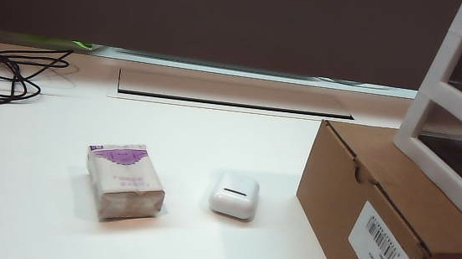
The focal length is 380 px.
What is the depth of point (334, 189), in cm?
32.5
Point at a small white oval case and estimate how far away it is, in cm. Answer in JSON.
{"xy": [234, 196], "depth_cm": 34.1}
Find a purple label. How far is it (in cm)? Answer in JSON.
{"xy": [122, 157], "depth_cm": 34.4}
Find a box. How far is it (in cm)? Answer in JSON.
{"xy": [388, 245], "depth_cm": 25.2}
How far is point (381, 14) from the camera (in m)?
0.649
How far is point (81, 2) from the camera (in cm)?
58.4
